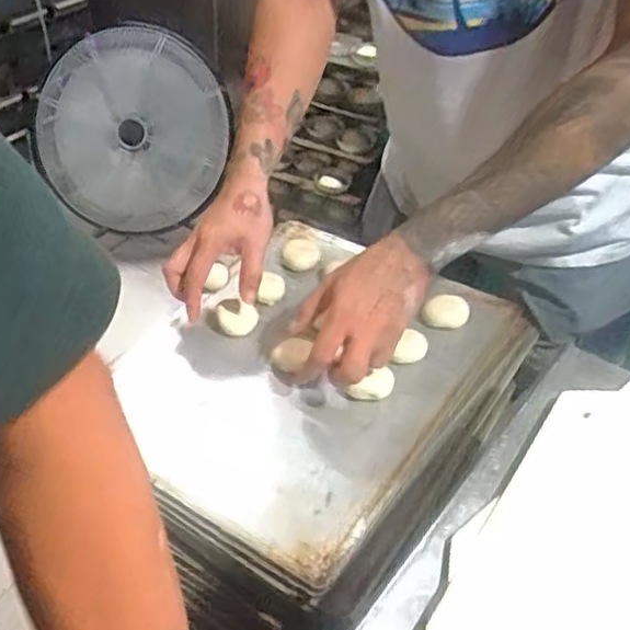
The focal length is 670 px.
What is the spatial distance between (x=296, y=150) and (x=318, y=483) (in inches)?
53.52

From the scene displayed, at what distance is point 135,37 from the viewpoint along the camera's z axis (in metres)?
1.740

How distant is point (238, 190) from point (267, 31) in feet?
0.942

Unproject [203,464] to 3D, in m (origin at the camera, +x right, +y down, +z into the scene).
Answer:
(-0.109, 0.145, 0.630)

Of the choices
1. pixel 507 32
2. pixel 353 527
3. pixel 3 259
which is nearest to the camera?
pixel 3 259

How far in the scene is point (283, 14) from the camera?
0.837 m

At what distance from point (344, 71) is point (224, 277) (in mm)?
1023

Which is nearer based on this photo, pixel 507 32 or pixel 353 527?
pixel 353 527

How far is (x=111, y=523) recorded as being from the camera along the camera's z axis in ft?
0.925

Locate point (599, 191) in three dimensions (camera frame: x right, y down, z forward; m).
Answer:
(0.322, -0.138, 0.861)

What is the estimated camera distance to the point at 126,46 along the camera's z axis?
1.740 meters

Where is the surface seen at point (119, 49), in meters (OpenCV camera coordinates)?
(-0.502, -0.667, 1.722)

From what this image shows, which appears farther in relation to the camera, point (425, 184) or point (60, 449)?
point (425, 184)

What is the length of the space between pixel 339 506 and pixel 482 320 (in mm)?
327

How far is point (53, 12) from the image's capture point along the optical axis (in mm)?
1708

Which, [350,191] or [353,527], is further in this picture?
[350,191]

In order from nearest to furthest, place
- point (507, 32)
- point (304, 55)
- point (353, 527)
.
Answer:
point (353, 527), point (507, 32), point (304, 55)

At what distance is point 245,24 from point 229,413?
136.5 cm

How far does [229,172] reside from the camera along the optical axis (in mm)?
728

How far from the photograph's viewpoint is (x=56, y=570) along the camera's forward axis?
271mm

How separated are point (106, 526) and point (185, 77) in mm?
1674

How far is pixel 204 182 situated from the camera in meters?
1.874

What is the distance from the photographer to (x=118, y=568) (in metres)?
0.280
